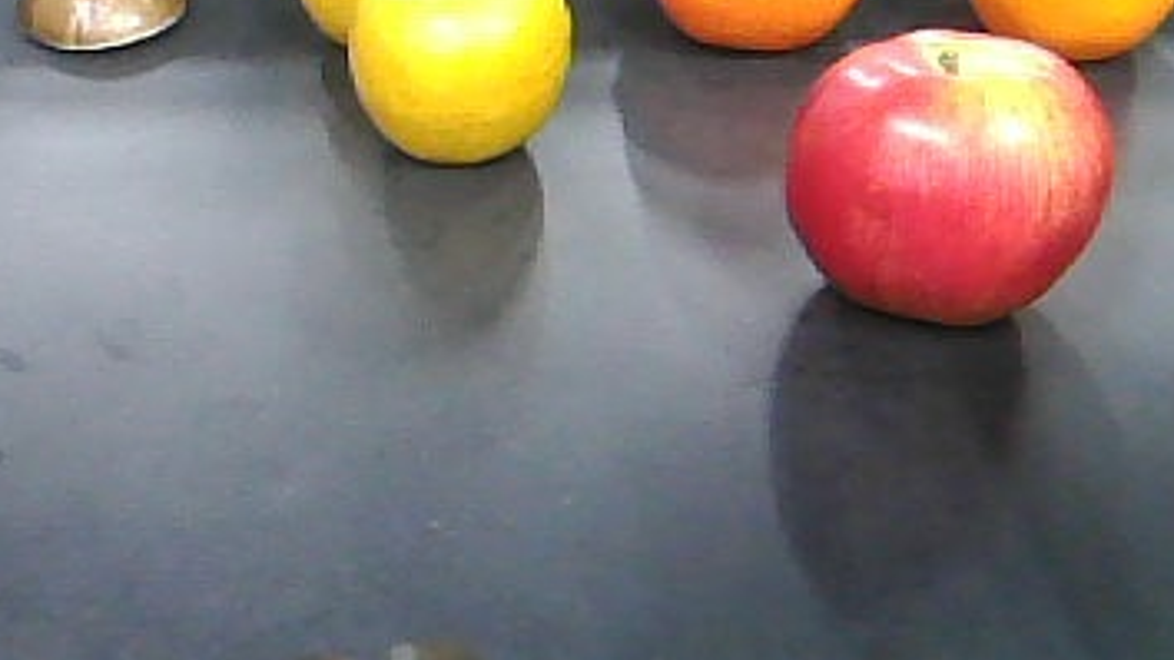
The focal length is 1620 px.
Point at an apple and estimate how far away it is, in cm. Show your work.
Pixel: (953, 157)
Endpoints: (950, 31), (950, 323)
Size in pixels = 323 − 31 = 292 px
Actual size ≈ 9.1 cm
Depth = focal length × actual size ÷ size in pixels = 1620 × 9.1 ÷ 292 = 50.5 cm
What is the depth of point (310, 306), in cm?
55.1
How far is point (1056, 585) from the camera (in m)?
0.429
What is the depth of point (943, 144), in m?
0.481
